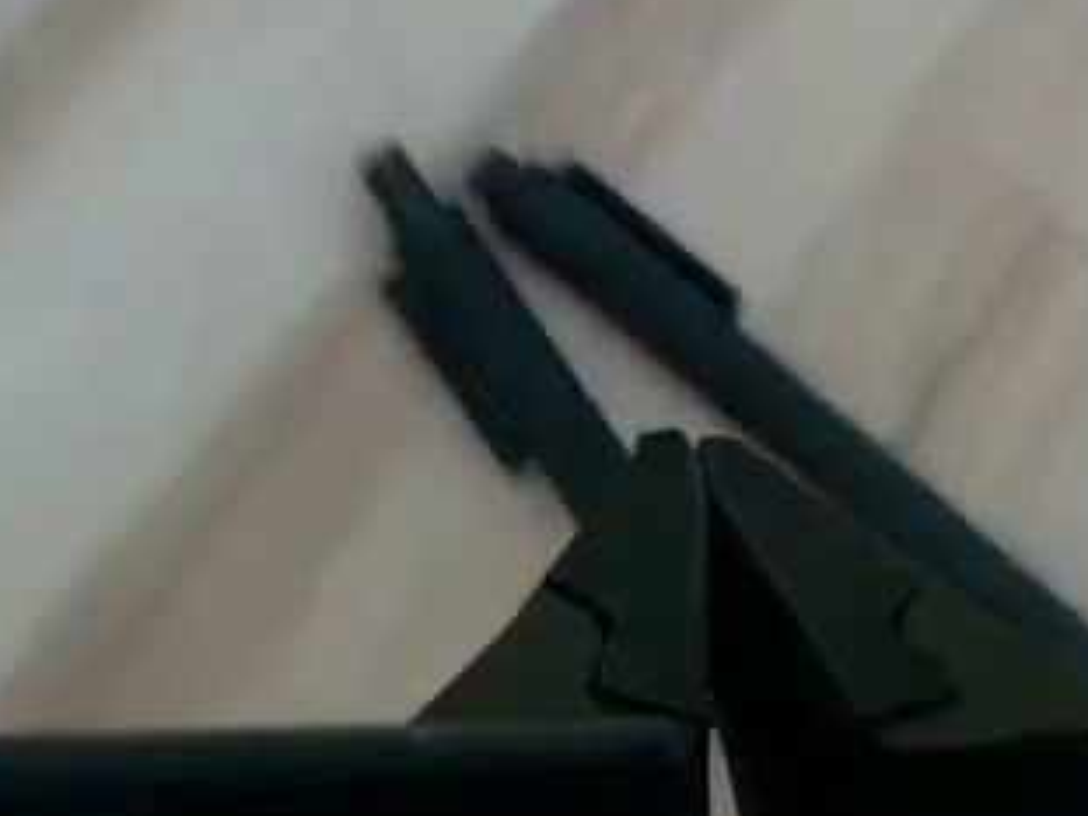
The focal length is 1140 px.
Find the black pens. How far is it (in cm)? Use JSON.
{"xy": [502, 320], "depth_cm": 14.1}
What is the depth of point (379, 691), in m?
0.136
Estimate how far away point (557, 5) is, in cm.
15.0
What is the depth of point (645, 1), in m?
0.153
